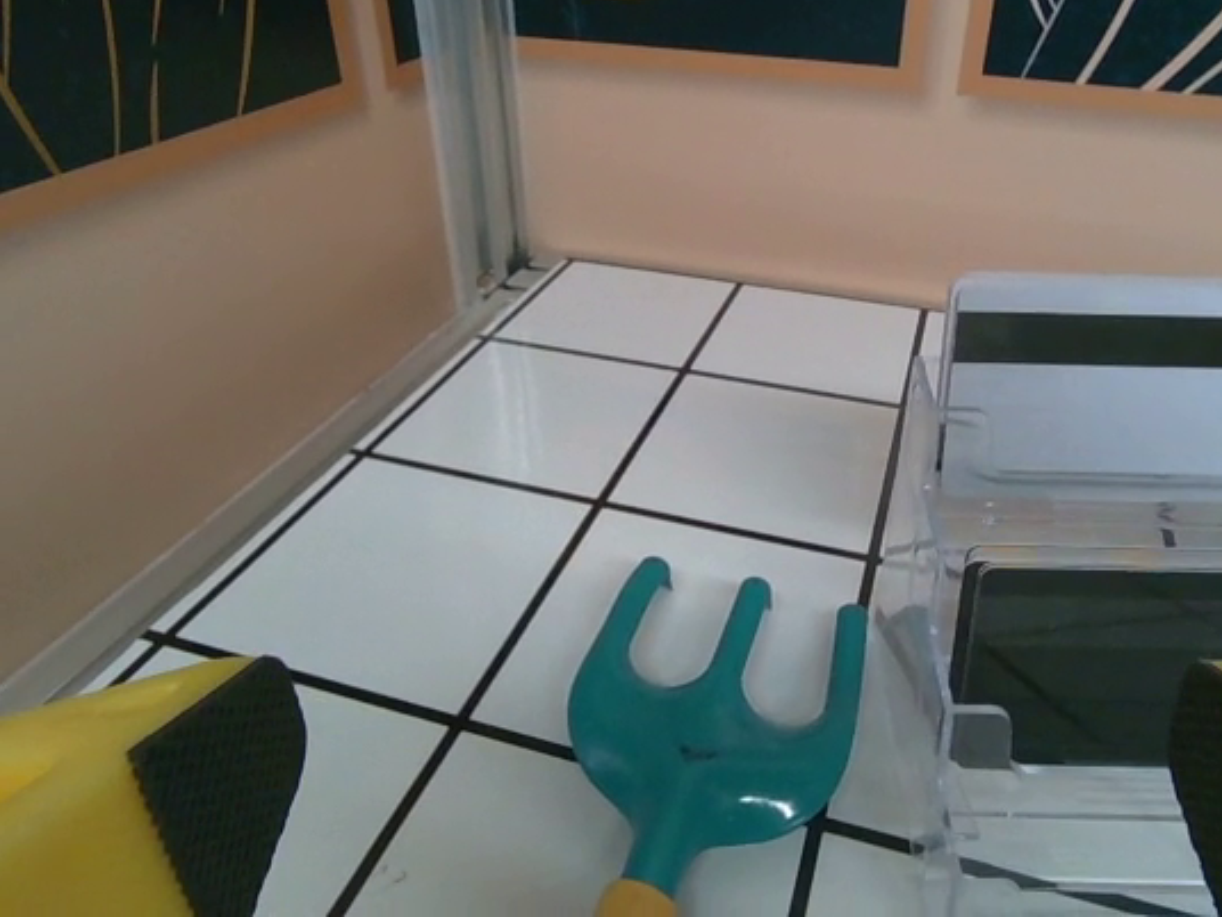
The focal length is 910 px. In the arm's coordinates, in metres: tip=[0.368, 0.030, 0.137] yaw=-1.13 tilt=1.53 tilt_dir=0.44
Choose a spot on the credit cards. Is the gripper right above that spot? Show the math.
Credit cards: pixel (1125, 386)
Spot straight below the gripper: below the image
Error right in the image ≈ 0.093 m
Error up in the image ≈ 0.119 m
Image right, in the arm's axes = (cos(yaw), sin(yaw)) = (cos(-1.13), sin(-1.13)) = (0.427, -0.904)
Image up, in the arm's axes = (-sin(yaw), cos(yaw)) = (0.904, 0.427)
Move = error right · image right + error up · image up = 0.093 · (0.427, -0.904) + 0.119 · (0.904, 0.427) = (0.147, -0.033) m
Goal = tip + move = (0.368, 0.030) + (0.147, -0.033) = (0.515, -0.003) m
Length of the move = √(0.147² + (-0.033)²) = 0.151 m
Lined up (within 0.02 m)? 0.151 ≥ 0.02, so no
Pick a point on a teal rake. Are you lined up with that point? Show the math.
Teal rake: pixel (719, 724)
Spot straight below the gripper: below the image
Error right in the image ≈ -0.001 m
Error up in the image ≈ 0.085 m
Image right, in the arm's axes = (cos(yaw), sin(yaw)) = (cos(-1.13), sin(-1.13)) = (0.427, -0.904)
Image up, in the arm's axes = (-sin(yaw), cos(yaw)) = (0.904, 0.427)
Move = error right · image right + error up · image up = -0.001 · (0.427, -0.904) + 0.085 · (0.904, 0.427) = (0.076, 0.037) m
Goal = tip + move = (0.368, 0.030) + (0.076, 0.037) = (0.444, 0.067) m
Length of the move = √(0.076² + 0.037²) = 0.085 m
Lined up (within 0.02 m)? 0.085 ≥ 0.02, so no
